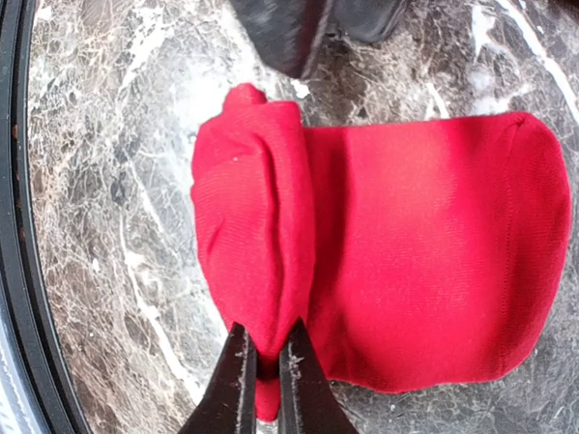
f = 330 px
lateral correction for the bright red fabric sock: right
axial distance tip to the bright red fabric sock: 15 mm
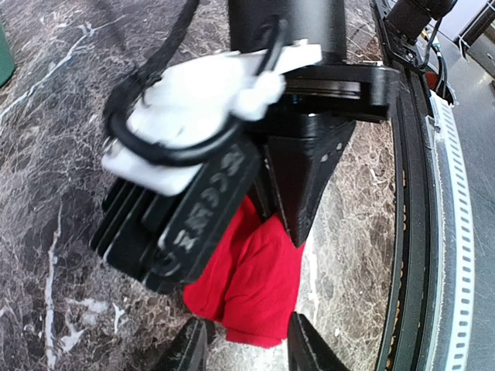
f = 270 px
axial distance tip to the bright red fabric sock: 34 mm
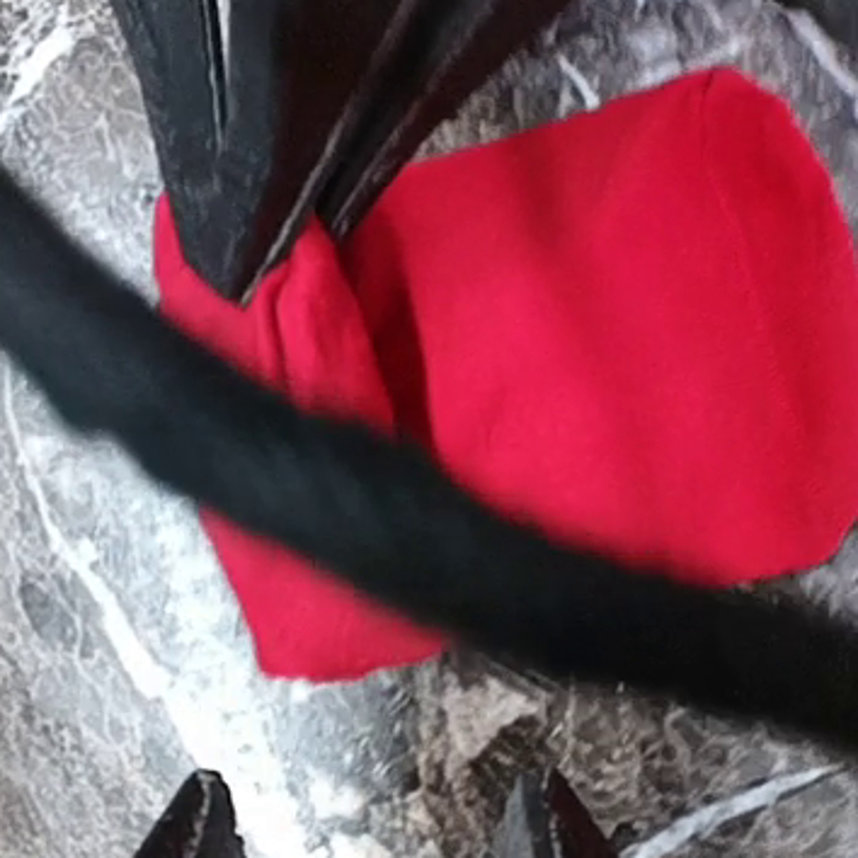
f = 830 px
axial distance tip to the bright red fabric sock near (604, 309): 72 mm
